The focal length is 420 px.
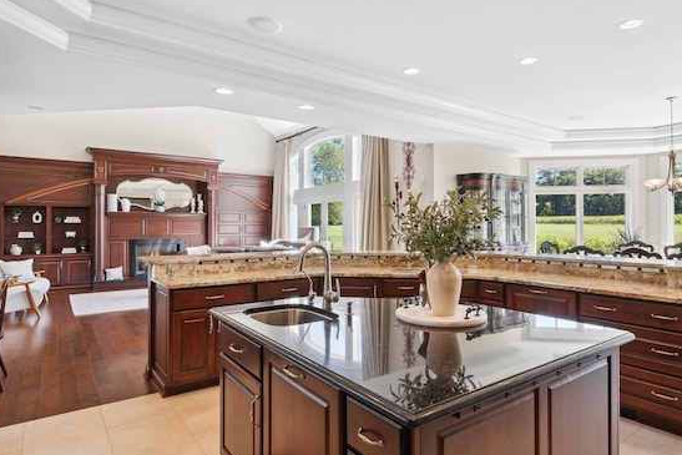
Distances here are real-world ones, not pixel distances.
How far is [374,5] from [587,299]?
259 cm

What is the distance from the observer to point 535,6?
2.87m

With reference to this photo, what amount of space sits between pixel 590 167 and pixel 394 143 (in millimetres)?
3894

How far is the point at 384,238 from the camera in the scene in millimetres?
6979

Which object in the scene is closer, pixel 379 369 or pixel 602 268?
pixel 379 369

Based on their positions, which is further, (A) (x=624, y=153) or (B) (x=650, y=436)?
(A) (x=624, y=153)

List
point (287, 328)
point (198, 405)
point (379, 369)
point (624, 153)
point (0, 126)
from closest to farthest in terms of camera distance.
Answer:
point (379, 369) < point (287, 328) < point (198, 405) < point (624, 153) < point (0, 126)

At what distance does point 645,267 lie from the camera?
3.08 meters

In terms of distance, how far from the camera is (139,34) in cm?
309

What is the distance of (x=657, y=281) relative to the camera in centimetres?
300

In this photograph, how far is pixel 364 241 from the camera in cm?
714

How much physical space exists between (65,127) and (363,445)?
34.1 ft

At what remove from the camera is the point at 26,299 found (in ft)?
20.9

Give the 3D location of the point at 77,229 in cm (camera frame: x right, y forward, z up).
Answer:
(-574, 949, -6)

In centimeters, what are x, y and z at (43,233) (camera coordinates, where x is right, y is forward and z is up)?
(-624, 914, -14)

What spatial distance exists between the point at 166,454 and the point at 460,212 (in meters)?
2.26

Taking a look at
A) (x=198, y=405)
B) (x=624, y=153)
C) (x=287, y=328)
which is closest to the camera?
(x=287, y=328)

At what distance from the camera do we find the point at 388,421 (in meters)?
1.07

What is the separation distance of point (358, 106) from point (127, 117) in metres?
7.67

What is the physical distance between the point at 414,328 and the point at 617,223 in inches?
296

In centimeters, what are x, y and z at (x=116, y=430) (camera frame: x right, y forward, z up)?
(-150, 284, -136)

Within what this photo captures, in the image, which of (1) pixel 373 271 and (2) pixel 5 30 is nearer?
(2) pixel 5 30

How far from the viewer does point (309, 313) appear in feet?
7.54
